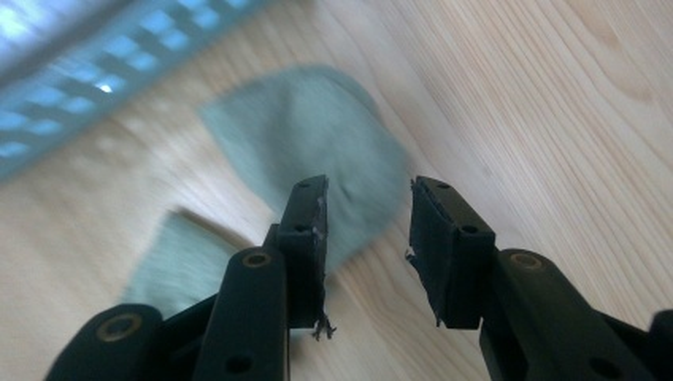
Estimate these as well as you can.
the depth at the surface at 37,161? 14.9 centimeters
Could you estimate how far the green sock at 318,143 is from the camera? 16.3 centimeters
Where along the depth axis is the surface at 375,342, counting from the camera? 16.8 centimeters
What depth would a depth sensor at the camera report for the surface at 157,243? 15.7 centimeters
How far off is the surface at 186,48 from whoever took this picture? 14.7 centimeters
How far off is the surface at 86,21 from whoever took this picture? 14.3 centimeters
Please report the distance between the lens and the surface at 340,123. 16.4 centimeters
